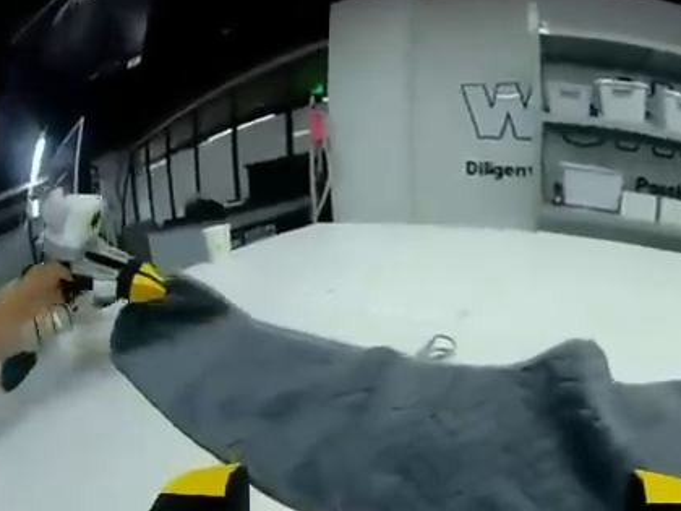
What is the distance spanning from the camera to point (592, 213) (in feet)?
5.204

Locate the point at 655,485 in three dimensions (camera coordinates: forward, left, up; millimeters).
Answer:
(53, -95, -69)

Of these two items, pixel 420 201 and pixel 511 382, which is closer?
pixel 511 382

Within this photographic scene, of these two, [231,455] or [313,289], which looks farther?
[313,289]

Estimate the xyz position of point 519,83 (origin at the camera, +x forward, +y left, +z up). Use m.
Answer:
(2.084, -1.206, 1.353)

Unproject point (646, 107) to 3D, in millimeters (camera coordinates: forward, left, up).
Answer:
(1303, -1677, 1019)

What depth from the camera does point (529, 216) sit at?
7.430 feet

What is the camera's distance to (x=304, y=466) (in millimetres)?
181

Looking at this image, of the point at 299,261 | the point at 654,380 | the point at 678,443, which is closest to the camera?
the point at 678,443

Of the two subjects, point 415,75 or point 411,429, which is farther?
point 415,75

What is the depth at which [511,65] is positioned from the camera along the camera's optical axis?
2.082 metres

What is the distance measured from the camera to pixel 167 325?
1.290 feet

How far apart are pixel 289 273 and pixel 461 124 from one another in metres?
2.268

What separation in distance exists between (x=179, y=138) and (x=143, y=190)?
1458mm

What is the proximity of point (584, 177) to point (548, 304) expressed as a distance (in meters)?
1.841

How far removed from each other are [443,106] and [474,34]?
681mm

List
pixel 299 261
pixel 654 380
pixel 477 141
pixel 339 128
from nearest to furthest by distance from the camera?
pixel 654 380, pixel 299 261, pixel 477 141, pixel 339 128

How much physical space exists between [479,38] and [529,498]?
289.4 cm

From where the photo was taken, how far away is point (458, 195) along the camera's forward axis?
2542 millimetres

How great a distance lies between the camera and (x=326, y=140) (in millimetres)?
2759

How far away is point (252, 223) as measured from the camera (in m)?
2.460

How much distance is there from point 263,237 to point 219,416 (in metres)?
2.354

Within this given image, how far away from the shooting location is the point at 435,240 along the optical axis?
78.3 centimetres
